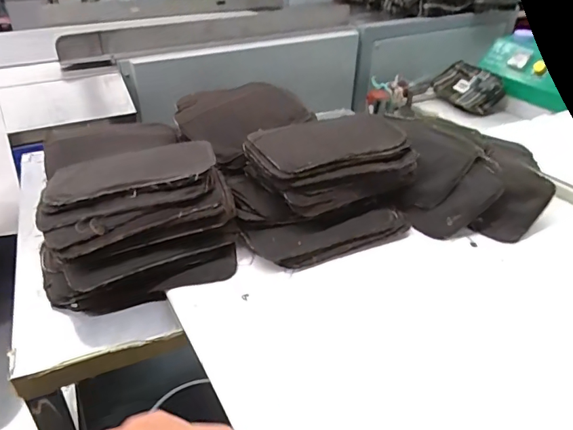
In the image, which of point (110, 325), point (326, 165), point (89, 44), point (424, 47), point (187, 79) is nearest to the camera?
point (110, 325)

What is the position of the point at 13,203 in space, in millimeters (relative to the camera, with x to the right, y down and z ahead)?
(-498, -20, 792)

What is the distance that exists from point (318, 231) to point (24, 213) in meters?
0.580

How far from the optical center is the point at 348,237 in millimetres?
556

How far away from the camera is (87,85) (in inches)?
39.68

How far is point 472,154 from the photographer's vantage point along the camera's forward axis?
64.0cm

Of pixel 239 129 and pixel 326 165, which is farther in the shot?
pixel 239 129

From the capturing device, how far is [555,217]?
0.650m

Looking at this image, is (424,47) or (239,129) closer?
(239,129)

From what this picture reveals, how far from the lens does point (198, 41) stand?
113.2 centimetres

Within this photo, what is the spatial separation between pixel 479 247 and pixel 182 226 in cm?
37.2

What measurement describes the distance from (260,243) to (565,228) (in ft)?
1.395

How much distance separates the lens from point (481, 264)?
1.871 feet

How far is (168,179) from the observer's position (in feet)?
1.627

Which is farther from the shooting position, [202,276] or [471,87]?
[471,87]

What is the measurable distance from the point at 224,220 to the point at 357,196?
0.178 m

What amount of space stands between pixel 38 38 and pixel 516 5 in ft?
4.916

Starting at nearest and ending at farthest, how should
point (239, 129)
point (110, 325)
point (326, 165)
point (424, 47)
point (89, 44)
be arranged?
point (110, 325) → point (326, 165) → point (239, 129) → point (89, 44) → point (424, 47)

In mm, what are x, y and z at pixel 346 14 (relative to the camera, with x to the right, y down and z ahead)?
(186, -623, 1414)

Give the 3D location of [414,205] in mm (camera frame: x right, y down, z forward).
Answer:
(175, -13, 630)

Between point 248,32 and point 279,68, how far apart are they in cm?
14.1

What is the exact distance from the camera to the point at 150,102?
1.125 metres

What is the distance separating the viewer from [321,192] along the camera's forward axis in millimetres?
557
